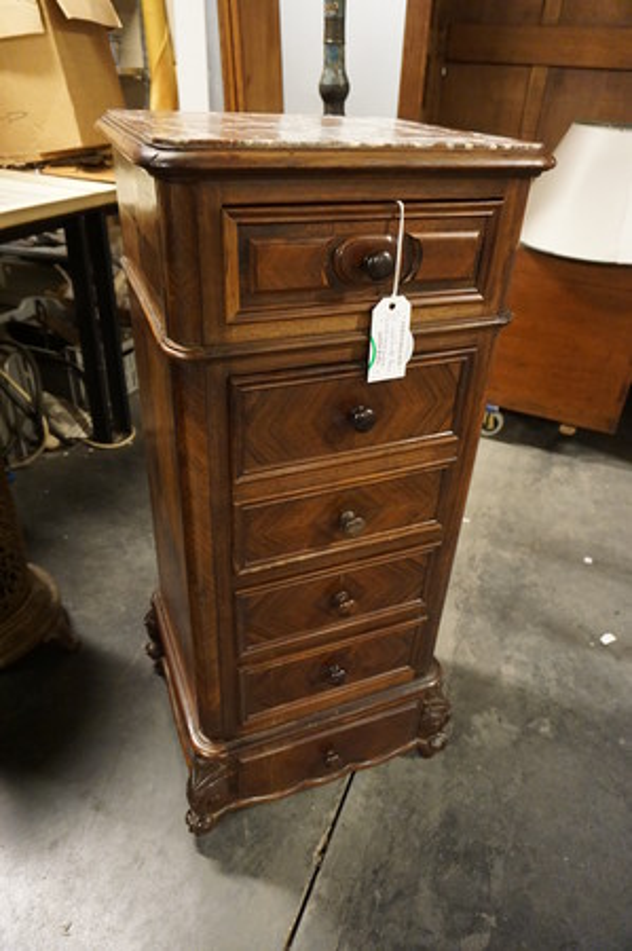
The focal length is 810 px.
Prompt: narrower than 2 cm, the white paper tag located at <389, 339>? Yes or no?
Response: no

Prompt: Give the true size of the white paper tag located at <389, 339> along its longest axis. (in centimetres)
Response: 8.0 cm

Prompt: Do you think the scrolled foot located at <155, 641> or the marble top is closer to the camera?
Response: the marble top

